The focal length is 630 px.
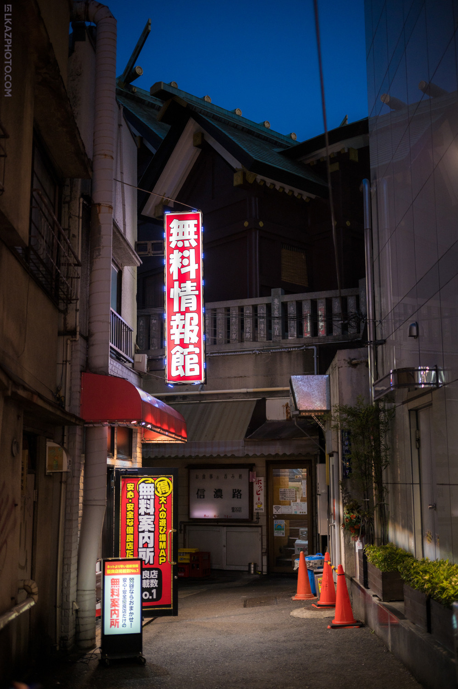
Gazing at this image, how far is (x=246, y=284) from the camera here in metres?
19.6

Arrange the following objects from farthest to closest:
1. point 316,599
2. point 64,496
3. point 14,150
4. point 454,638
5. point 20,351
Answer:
point 316,599 → point 64,496 → point 20,351 → point 14,150 → point 454,638

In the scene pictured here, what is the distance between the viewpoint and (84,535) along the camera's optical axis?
400 inches

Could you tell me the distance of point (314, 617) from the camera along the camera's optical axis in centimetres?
1135

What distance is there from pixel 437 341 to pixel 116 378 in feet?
17.2

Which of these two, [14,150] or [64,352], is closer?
[14,150]

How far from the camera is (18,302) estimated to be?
7684 mm

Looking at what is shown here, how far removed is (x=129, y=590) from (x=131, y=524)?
206 centimetres

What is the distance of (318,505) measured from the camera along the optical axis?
17.0 metres

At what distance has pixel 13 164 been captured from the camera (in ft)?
22.0

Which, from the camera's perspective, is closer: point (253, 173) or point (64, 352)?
point (64, 352)

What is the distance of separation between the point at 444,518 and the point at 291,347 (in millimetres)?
10760

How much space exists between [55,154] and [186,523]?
41.6ft

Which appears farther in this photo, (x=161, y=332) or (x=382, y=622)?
(x=161, y=332)

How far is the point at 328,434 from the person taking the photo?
15.1 m

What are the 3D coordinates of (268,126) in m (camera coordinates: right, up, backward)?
(1.73, 9.51, -27.28)

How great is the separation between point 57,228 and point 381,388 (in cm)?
590

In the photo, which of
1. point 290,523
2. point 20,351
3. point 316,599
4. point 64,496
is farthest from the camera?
point 290,523

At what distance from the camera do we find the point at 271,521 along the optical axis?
18.5 metres

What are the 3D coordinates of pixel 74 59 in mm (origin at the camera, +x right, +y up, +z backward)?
(-2748, 5060, -11141)

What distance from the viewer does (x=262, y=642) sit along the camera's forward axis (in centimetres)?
964

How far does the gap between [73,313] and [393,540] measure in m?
6.68

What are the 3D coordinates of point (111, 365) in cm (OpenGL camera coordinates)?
(-230, -41, -1226)
